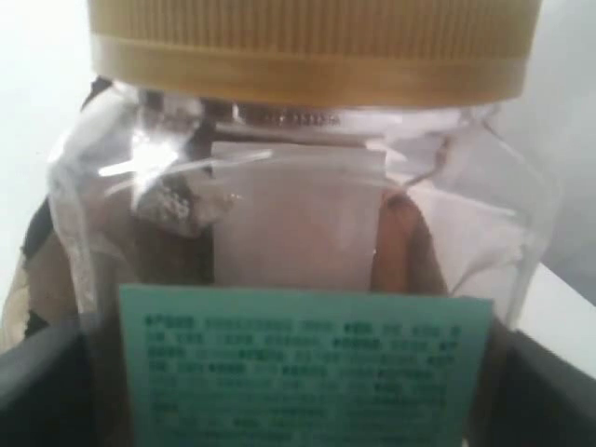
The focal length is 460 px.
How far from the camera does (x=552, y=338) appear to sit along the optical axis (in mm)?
473

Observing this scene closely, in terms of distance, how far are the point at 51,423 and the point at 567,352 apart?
0.525 m

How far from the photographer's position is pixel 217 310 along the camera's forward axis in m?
0.063

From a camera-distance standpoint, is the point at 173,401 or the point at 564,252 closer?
the point at 173,401

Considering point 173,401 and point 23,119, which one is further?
point 23,119

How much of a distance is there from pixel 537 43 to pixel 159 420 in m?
0.522

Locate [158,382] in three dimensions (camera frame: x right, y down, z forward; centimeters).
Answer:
(-1.9, 2.5, 6.5)

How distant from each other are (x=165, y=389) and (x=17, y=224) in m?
0.392

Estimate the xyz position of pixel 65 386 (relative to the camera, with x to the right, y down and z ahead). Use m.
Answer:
(-0.033, 0.026, 0.066)

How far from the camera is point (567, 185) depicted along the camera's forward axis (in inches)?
21.39

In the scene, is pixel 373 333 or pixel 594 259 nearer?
pixel 373 333

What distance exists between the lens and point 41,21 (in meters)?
0.505

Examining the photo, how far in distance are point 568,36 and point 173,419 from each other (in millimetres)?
514

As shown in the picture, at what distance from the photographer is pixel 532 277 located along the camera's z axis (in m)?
0.494

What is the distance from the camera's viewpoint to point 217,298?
6.3 centimetres

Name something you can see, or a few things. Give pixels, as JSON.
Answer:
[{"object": "jar", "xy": [298, 252]}]

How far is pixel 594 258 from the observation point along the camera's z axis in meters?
0.581

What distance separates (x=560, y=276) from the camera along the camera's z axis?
21.99 inches
